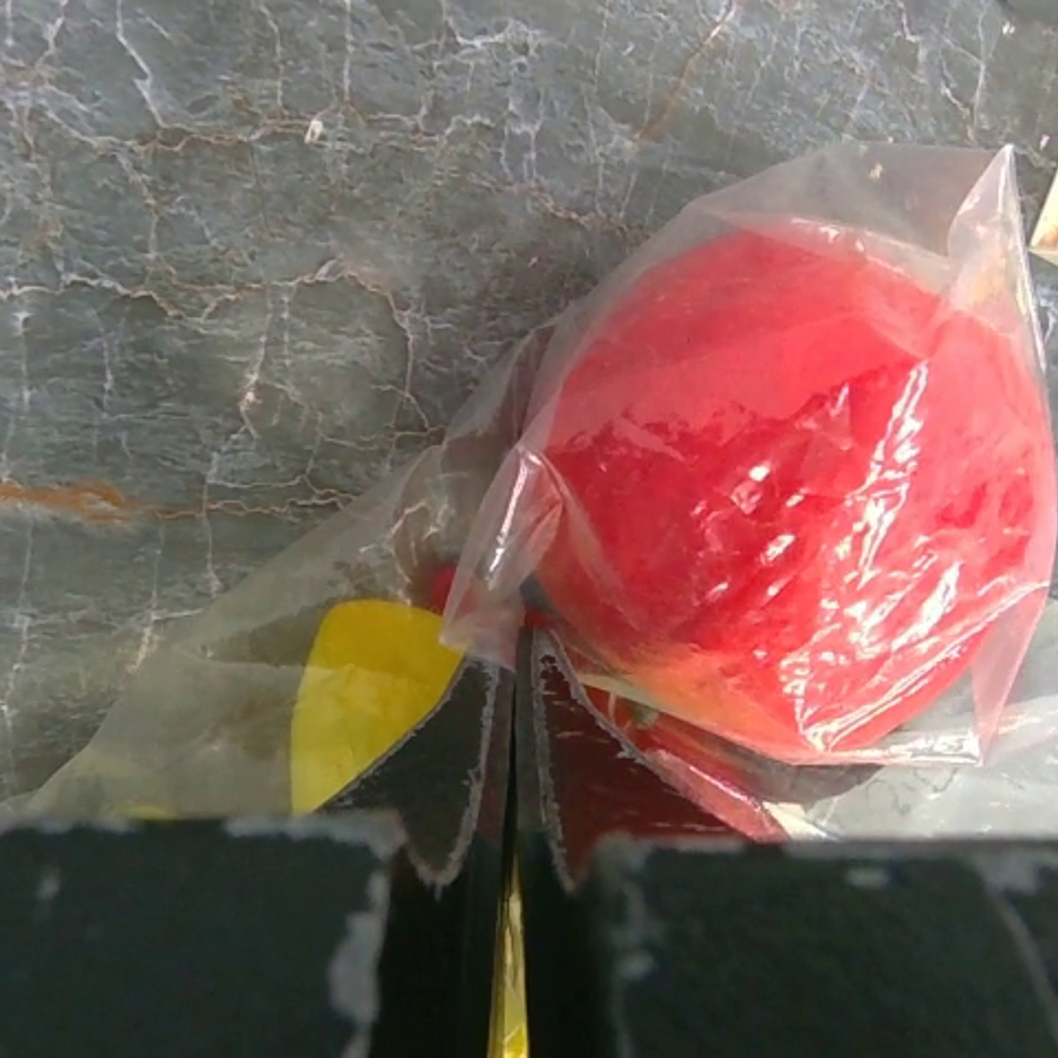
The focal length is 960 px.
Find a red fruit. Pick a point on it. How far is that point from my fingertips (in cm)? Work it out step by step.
Where the fingertips would meet: pixel (515, 651), depth ≈ 14.9 cm
Red fruit: pixel (790, 435), depth ≈ 12.2 cm
Ahead = object depth − fingertip depth = 12.2 − 14.9 = -2.7 cm
Right of the fingertips ≈ 3.5 cm
Down from the fingertips ≈ -3.1 cm
Straight-line distance = √(ahead² + right² + down²) = √((-2.7)² + 3.5² + (-3.1)²) = 5.4 cm
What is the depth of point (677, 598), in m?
0.12
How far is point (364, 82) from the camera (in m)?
0.14
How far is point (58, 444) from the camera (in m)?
0.14
